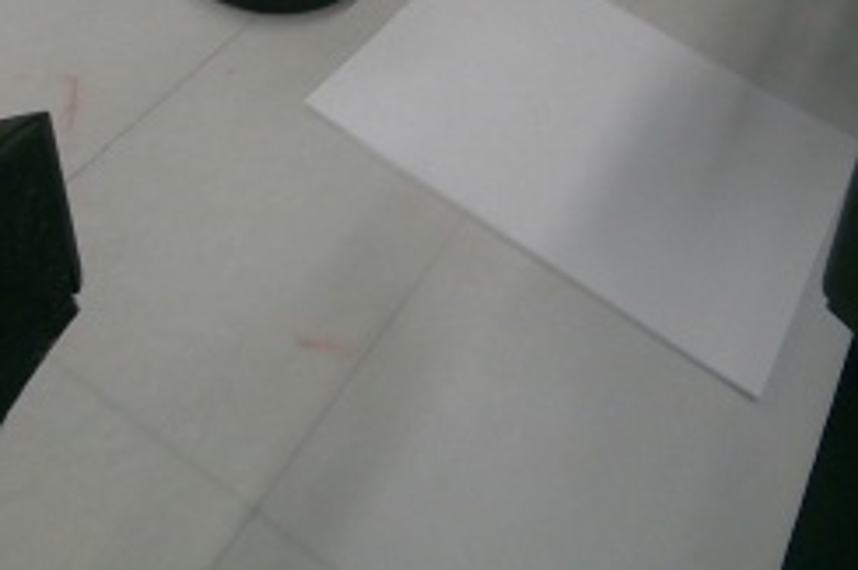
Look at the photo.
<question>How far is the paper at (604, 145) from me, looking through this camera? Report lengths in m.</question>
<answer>0.234 meters</answer>
